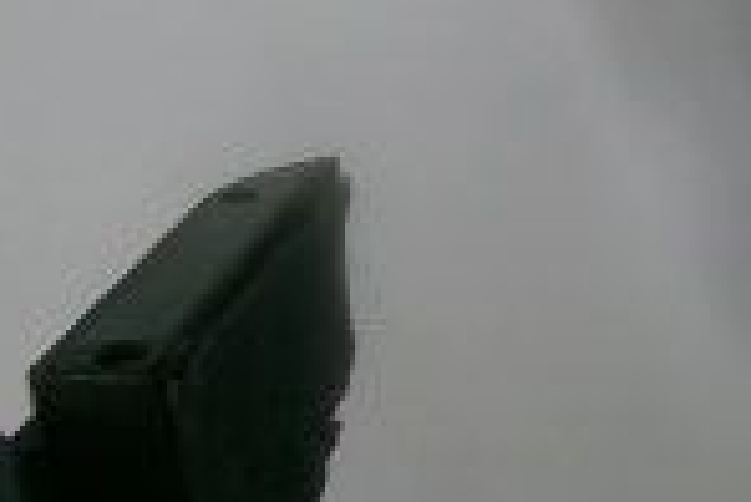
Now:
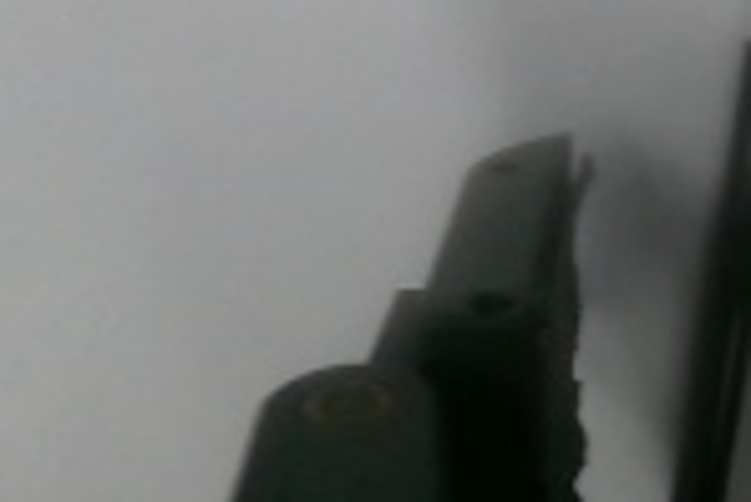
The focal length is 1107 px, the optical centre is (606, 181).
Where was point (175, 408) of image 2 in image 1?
out of view
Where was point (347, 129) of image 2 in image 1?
out of view
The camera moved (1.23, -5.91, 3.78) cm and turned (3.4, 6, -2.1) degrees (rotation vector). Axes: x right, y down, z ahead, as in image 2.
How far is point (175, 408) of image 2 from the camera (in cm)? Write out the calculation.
In image 1: out of view, so can't triangulate
Depth ≈ 12.0 cm
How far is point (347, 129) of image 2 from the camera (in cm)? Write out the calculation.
In image 1: out of view, so can't triangulate
Depth ≈ 11.4 cm
